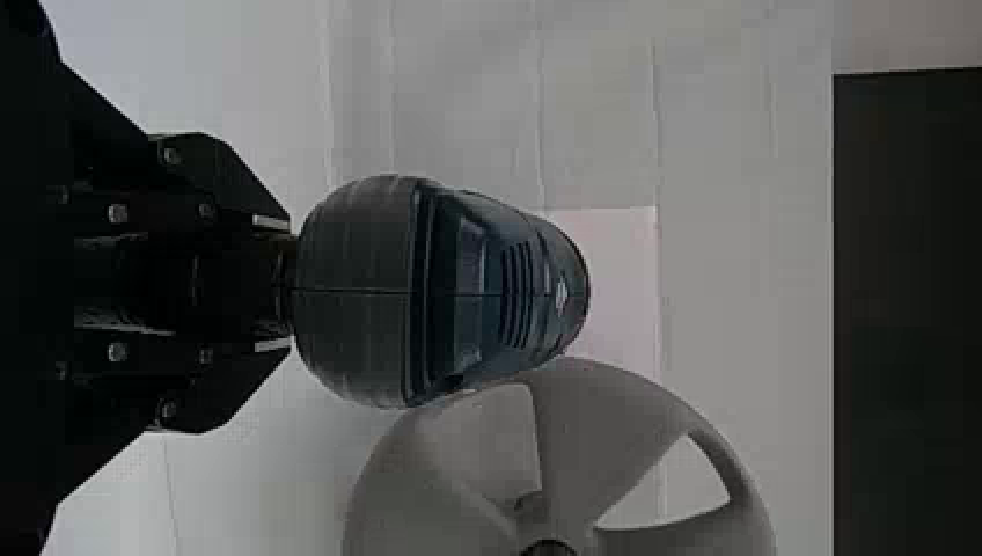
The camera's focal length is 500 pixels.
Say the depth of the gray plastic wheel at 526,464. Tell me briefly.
Around 40.3 cm.
